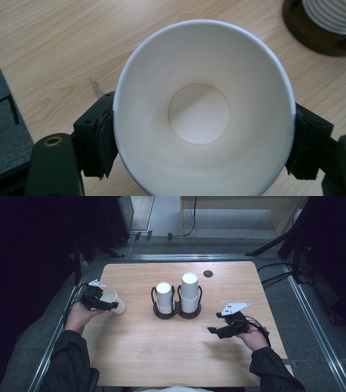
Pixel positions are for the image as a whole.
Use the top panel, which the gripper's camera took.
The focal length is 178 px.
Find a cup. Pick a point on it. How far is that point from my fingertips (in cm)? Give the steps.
Where the fingertips would meet: at (188, 109), depth ≈ 11.4 cm
Cup: at (204, 113), depth ≈ 13.4 cm
Ahead = object depth - fingertip depth = 13.4 - 11.4 = 2.0 cm
Right of the fingertips ≈ 1.4 cm
Down from the fingertips ≈ 0.5 cm
Distance = √(ahead² + right² + down²) = √(2.0² + 1.4² + 0.5²) = 2.5 cm
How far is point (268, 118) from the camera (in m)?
0.085
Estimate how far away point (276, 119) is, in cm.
8.0
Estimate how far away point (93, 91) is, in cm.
18.0
